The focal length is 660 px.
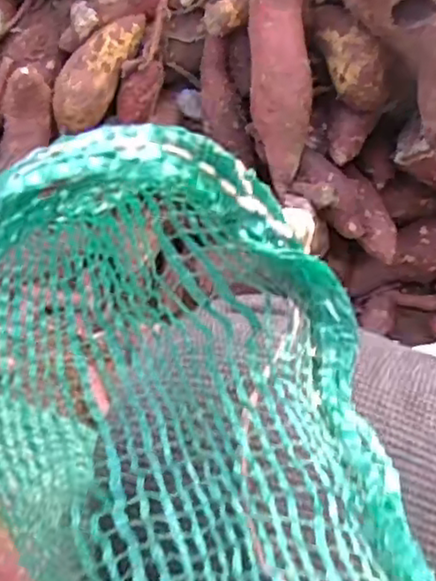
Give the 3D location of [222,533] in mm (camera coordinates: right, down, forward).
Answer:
(0, 49, 138)

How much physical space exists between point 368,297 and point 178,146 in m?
0.58

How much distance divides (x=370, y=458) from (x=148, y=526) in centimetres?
5.0

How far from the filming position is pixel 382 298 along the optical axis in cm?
67.5

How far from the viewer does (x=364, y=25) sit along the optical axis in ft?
1.76

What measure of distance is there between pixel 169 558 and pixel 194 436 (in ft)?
0.09

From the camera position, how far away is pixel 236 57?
0.59 metres

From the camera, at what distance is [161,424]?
165 millimetres

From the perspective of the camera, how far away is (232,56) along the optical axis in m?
0.59

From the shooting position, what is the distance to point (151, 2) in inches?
23.59

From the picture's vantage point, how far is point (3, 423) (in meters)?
0.18

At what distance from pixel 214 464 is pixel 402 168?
51.7cm

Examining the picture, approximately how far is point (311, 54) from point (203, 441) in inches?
20.21

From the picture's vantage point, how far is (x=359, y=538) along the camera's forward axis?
0.419 ft

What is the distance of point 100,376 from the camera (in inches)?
7.05

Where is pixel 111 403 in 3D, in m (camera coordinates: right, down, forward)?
(-0.029, 0.030, 0.176)

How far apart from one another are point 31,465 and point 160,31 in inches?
19.59

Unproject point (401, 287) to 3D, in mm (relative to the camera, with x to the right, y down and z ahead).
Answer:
(178, -6, 690)
